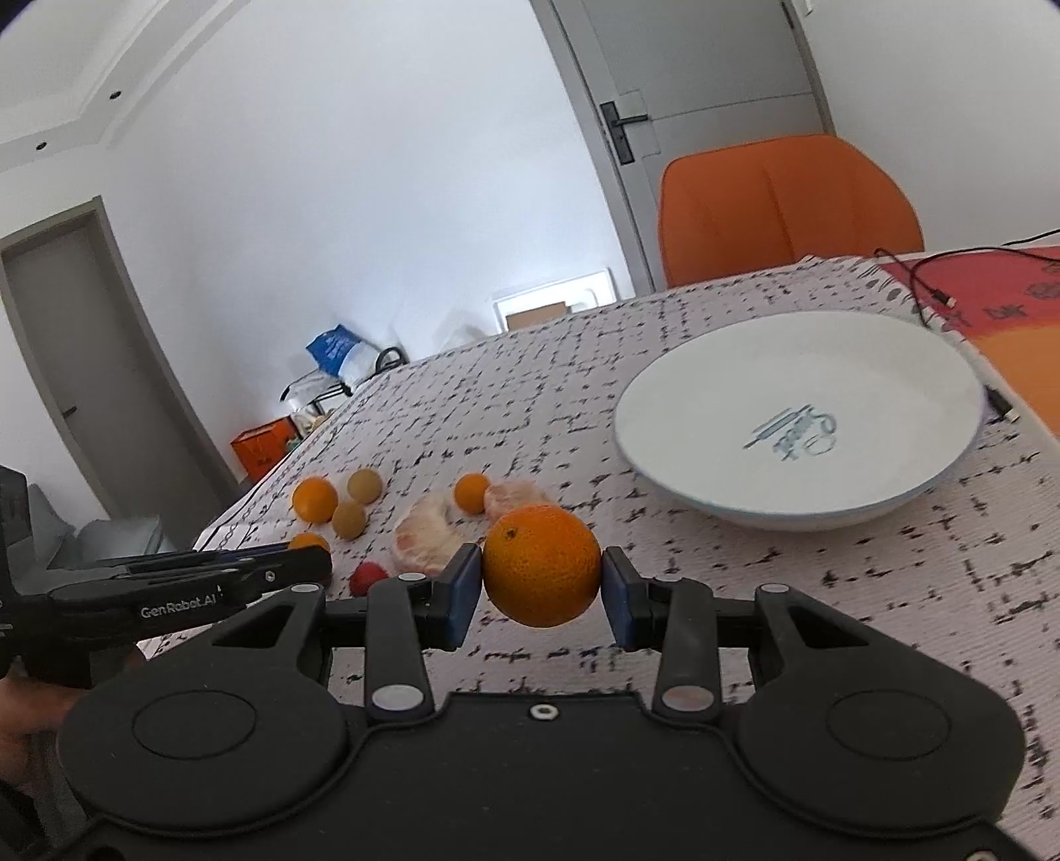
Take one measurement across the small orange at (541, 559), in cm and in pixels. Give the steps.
Real size ~ 3.3 cm
Endpoints: (541, 505), (541, 627)
Size in the image = 627 - 505 = 122 px
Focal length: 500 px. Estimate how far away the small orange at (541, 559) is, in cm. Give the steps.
Depth = focal length * real size / size in the image = 500 * 3.3 / 122 = 13.5 cm
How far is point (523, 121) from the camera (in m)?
1.483
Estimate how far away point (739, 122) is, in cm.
133.5
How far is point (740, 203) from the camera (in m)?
0.711
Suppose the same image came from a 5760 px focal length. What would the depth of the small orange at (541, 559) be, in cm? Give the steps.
Depth = focal length * real size / size in the image = 5760 * 3.3 / 122 = 155.8 cm
